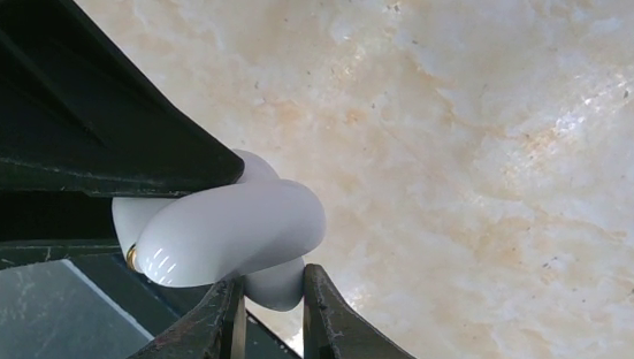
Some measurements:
- How far is the surface at <374, 183> away from the surface at <457, 2>? Give it in cm. Leave out the unit.
= 12.6
- Need to know the nearer one: the surface at <457, 2> or the surface at <333, 203>.
= surface at <457, 2>
- Depth estimate for the surface at <458, 112>, please. Give it in cm. Leave out the unit.
= 31.1
- Going by depth from the camera, is the surface at <374, 183> the nearer one relative to the surface at <0, 196>? Reply YES or NO.
= NO
- In three-dimensional space, how far apart are the surface at <458, 112> and the surface at <0, 196>? Give it in cm. Leave out the unit.
= 25.0
- Please tell me the depth of the surface at <563, 251> as seen from the camera. Give it in cm. Leave out the unit.
= 32.3
